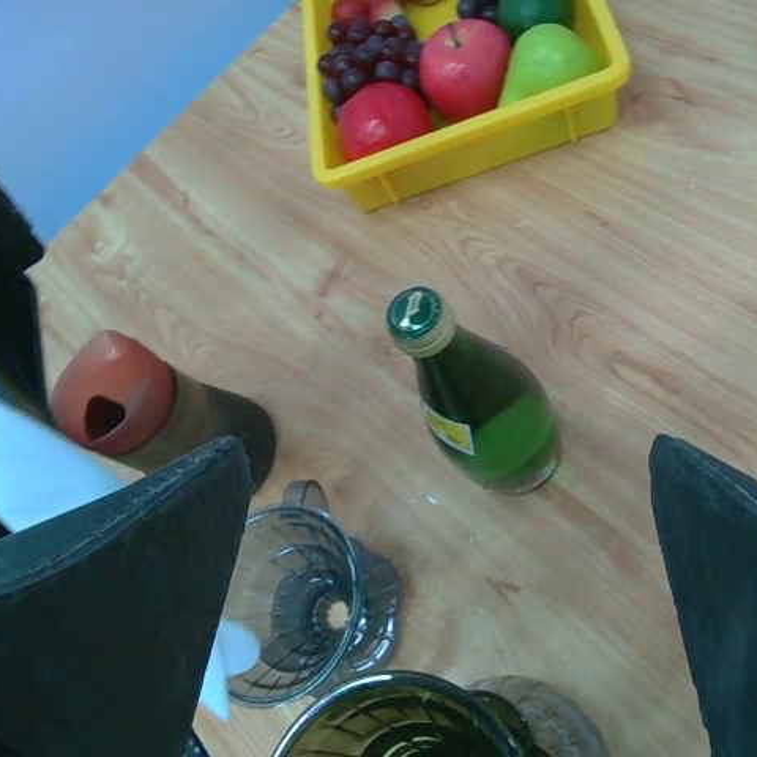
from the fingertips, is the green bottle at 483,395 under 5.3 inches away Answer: No
